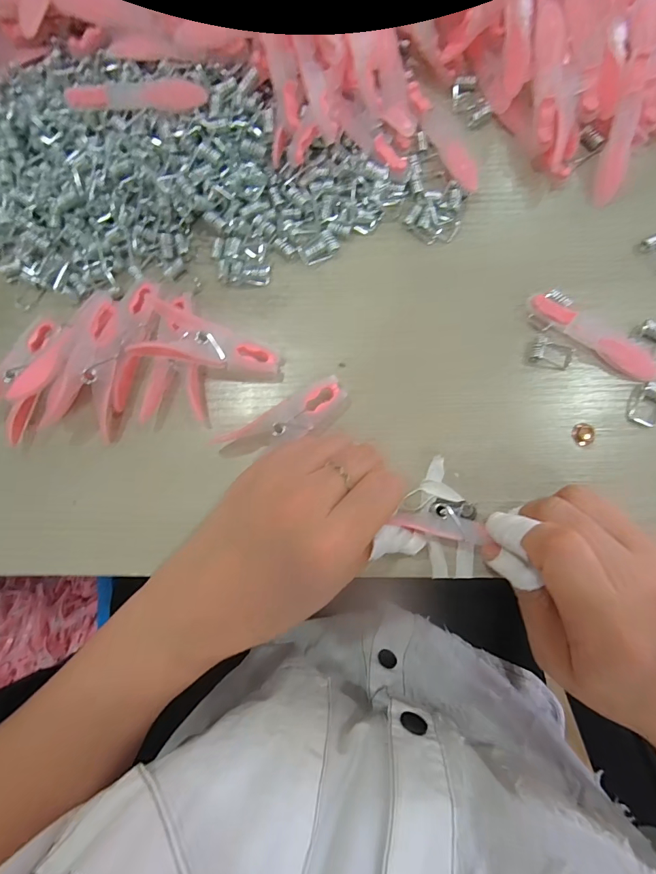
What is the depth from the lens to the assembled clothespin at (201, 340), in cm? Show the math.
Edge pixels: (137, 343), (279, 374)
Actual size across the view ≈ 8.3 cm
Size in the image = √((279 - 137)² + (374 - 343)²) = 145 px
Focal length ≈ 400 px
Depth = focal length · actual size / size in the image = 400 · 8.3 / 145 = 22.9 cm
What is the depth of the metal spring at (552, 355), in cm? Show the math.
Edge pixels: (527, 347), (571, 362)
Actual size across the view ≈ 2.6 cm
Size in the image = √((571 - 527)² + (362 - 347)²) = 46 px
Depth = focal length · actual size / size in the image = 400 · 2.6 / 46 = 22.6 cm
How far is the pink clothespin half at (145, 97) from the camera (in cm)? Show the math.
Edge pixels: (66, 92), (207, 96)
Actual size across the view ≈ 8.3 cm
Size in the image = √((207 - 66)² + (96 - 92)²) = 141 px
Depth = focal length · actual size / size in the image = 400 · 8.3 / 141 = 23.5 cm
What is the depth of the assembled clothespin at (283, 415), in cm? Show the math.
Edge pixels: (219, 452), (346, 393)
Actual size across the view ≈ 7.9 cm
Size in the image = √((346 - 219)² + (452 - 393)²) = 140 px
Depth = focal length · actual size / size in the image = 400 · 7.9 / 140 = 22.6 cm
